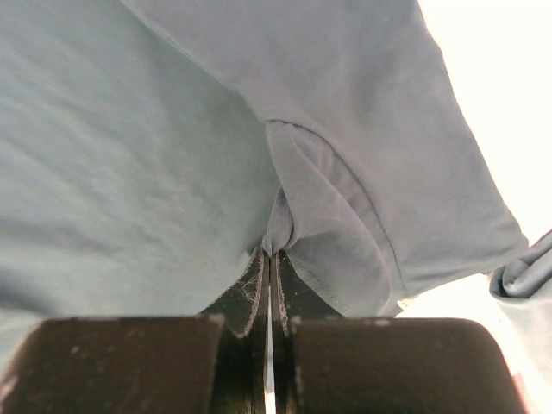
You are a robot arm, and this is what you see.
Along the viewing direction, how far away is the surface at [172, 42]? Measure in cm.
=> 18.6cm
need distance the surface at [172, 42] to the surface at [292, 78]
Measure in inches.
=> 2.9in
